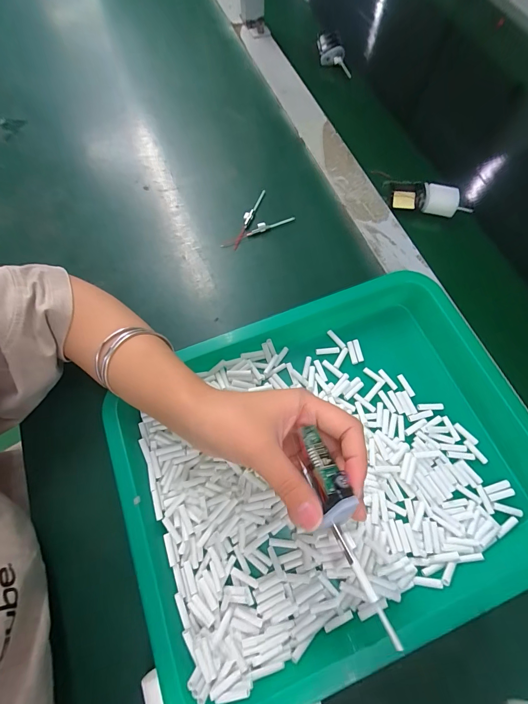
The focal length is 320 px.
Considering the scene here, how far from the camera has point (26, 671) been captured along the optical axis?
194 mm

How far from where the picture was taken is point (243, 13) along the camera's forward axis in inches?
25.06

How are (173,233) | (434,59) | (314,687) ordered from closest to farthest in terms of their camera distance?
(314,687), (173,233), (434,59)

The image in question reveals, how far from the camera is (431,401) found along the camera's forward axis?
29.8 cm

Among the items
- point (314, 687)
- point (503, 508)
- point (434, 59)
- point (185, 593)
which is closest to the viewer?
point (314, 687)

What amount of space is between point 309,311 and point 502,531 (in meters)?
0.24

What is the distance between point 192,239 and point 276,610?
359 millimetres

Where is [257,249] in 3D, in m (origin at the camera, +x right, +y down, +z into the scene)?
(-0.008, -0.120, 0.373)

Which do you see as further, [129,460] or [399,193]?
[399,193]

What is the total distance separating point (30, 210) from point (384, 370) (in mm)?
438

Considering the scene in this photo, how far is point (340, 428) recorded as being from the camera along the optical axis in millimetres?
197

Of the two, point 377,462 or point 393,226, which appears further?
point 393,226

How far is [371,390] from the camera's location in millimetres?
300

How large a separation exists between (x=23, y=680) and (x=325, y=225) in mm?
447

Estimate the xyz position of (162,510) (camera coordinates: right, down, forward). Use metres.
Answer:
(-0.081, 0.127, 0.257)

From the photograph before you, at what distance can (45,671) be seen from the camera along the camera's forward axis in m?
0.20

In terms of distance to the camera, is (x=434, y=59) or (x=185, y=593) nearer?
(x=185, y=593)

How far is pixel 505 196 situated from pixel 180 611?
4.295ft

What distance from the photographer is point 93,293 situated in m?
0.27

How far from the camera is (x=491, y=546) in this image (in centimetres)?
25.3

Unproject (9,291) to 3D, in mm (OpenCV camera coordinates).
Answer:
(-192, -45, 242)

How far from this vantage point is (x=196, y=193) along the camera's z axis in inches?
15.59

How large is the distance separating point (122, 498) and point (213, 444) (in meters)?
0.11
